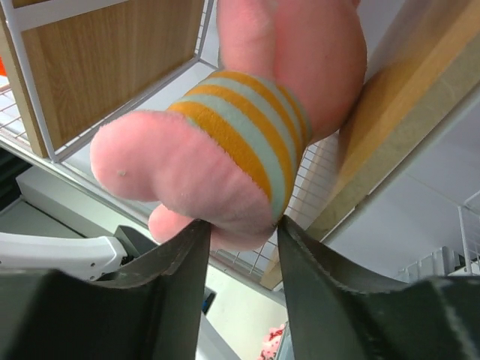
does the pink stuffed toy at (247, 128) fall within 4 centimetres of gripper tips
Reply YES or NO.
NO
